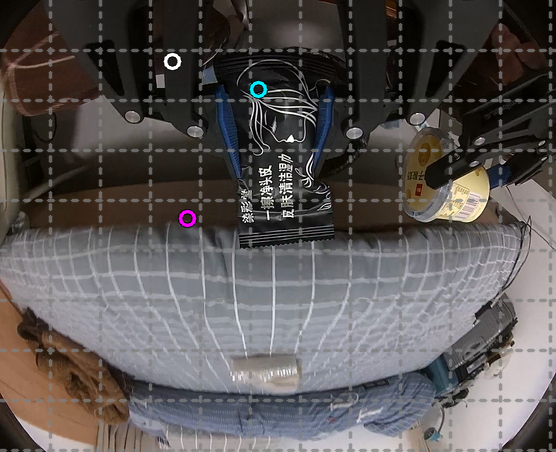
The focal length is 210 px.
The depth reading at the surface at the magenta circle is 0.32 meters.
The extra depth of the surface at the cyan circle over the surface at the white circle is 0.04 meters.
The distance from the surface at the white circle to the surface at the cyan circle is 0.05 meters.
